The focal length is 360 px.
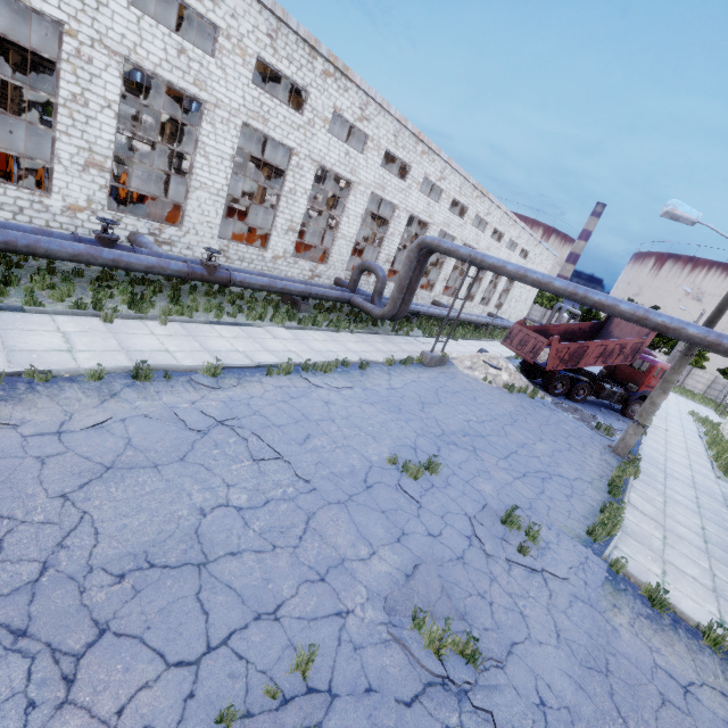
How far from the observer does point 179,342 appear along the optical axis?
9.96 metres

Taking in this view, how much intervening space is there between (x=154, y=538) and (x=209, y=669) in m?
1.74

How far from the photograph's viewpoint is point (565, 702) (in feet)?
15.0

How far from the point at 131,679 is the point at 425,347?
18.1m

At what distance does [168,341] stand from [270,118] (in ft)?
41.5

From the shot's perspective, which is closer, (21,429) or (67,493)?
(67,493)

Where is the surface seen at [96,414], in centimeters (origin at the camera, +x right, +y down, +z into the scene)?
(-456, 86, 619)

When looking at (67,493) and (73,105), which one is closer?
(67,493)

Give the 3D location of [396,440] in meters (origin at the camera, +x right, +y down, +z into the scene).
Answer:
(0.82, 1.95, 9.24)

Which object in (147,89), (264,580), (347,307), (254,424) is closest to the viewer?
(264,580)

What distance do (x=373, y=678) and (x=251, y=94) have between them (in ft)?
64.5

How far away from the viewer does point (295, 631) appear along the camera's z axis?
4219 mm

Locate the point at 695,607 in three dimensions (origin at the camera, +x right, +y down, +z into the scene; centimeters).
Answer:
(664, 489, 729)

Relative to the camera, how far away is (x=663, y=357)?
58.5m

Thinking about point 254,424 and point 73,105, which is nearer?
point 254,424

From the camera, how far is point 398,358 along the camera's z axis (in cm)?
1562

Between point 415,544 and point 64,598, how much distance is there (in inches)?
185

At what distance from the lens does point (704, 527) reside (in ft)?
36.5

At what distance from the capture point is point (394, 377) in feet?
44.9

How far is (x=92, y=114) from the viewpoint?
12539mm

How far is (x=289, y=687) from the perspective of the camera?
12.2 feet

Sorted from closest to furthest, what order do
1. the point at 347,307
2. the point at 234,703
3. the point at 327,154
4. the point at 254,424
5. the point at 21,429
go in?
the point at 234,703
the point at 21,429
the point at 254,424
the point at 327,154
the point at 347,307

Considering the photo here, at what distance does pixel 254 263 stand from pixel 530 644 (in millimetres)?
18974
